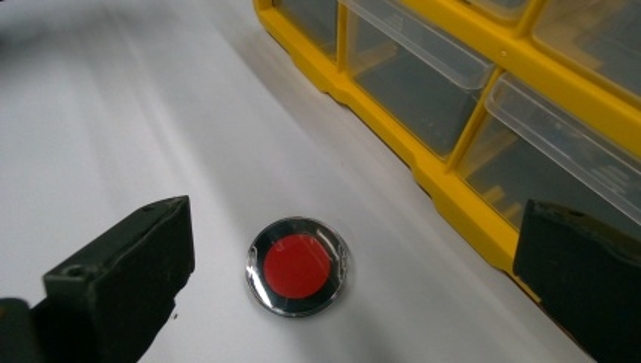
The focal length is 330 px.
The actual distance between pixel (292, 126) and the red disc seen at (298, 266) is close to 4.8 inches.
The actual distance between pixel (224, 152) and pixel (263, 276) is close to 4.3 inches.
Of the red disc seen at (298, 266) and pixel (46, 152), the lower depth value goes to the red disc seen at (298, 266).
